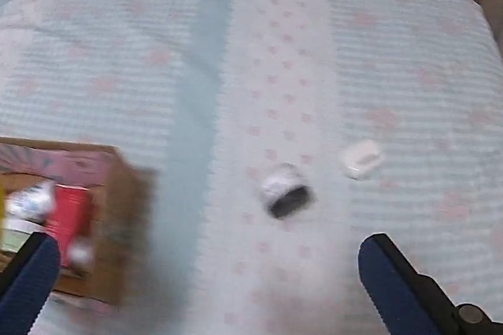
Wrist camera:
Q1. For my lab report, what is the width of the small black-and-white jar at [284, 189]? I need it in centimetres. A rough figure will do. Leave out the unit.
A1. 5

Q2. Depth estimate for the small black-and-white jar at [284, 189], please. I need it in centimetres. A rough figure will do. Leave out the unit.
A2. 35

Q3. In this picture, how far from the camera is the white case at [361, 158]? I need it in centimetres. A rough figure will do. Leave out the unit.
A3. 38

